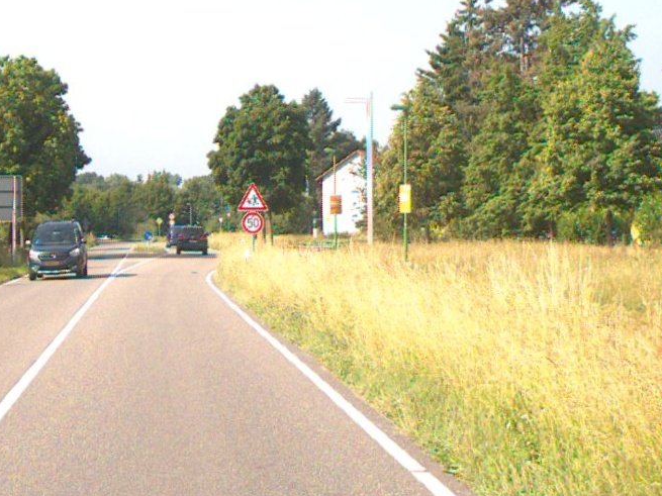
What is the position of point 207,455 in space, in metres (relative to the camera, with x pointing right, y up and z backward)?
(-0.85, -1.35, -11.21)

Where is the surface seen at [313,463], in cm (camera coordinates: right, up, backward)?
(-12, -138, -1104)

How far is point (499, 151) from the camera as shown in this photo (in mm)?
80346

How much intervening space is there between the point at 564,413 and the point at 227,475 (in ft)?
6.98

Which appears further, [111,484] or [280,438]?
[280,438]

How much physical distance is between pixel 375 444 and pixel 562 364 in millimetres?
1879

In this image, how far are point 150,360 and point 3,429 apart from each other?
6979mm

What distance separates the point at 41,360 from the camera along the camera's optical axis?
62.3ft

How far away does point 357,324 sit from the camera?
1900cm

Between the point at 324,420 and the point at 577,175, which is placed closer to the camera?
the point at 324,420

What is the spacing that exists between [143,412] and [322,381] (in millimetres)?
3529

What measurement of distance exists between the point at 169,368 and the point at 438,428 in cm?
633

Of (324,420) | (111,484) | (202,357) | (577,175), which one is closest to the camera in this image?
(111,484)

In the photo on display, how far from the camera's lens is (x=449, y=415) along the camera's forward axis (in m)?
12.7

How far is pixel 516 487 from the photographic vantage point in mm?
9480

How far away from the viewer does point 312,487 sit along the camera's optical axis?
10.0m

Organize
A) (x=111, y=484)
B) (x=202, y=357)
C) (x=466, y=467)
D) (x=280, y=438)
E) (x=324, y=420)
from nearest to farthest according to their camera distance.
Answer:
1. (x=111, y=484)
2. (x=466, y=467)
3. (x=280, y=438)
4. (x=324, y=420)
5. (x=202, y=357)

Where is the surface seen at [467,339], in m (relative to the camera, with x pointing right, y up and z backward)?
(1.10, -0.72, -13.53)

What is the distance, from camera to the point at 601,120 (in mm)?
60060

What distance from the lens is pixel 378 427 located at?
13118mm

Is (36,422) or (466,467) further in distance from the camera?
(36,422)

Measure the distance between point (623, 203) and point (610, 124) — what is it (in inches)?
117

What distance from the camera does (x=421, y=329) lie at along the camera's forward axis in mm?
15109
